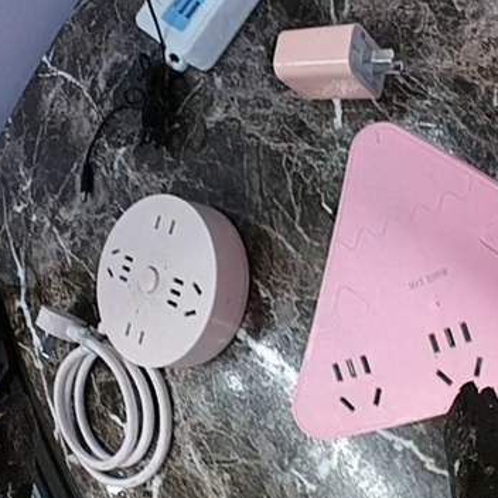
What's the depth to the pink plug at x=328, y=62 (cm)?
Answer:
~22 centimeters
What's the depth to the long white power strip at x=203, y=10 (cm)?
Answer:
~30 centimeters
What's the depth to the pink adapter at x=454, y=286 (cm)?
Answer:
~16 centimeters
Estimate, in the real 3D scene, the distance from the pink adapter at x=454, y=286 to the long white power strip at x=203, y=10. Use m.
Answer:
~0.23 meters
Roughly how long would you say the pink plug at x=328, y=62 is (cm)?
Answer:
~6 centimeters
